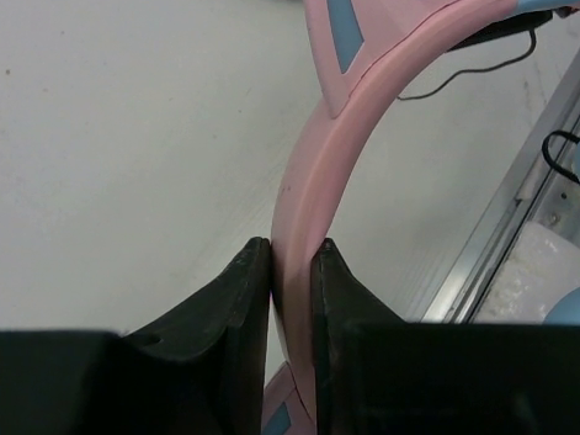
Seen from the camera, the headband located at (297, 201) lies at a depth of 12 cm.
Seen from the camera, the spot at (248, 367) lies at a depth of 9 cm.
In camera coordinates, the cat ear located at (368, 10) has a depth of 11 cm.
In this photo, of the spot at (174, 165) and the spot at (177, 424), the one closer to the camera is the spot at (177, 424).
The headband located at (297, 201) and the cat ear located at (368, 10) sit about 5 cm from each other.
